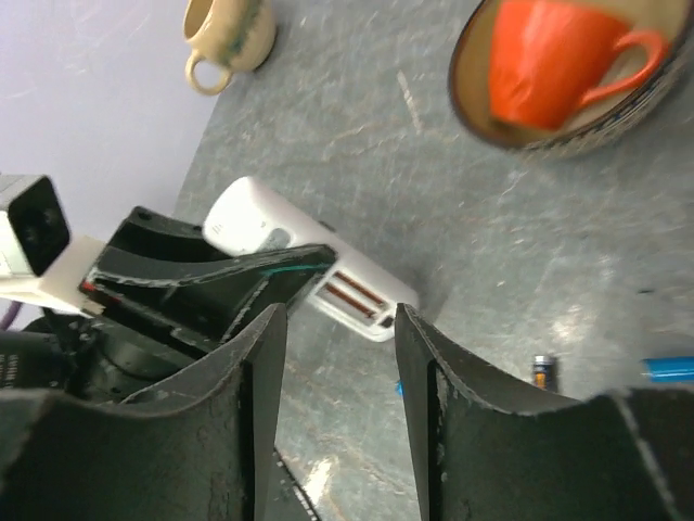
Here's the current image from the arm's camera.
Which way must you shift to be aligned with the bright blue battery near (x=664, y=369): left or right? Return JSON.
Answer: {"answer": "right"}
What lateral offset separates the dark silver-tipped battery near (x=545, y=375) from the gripper's fingertips (meters)? Return JSON. Positive means right.
Answer: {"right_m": 0.107}
what is distance of the dark silver-tipped battery near (x=545, y=375) to the camera
Use meters. Return JSON.
Answer: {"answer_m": 0.220}
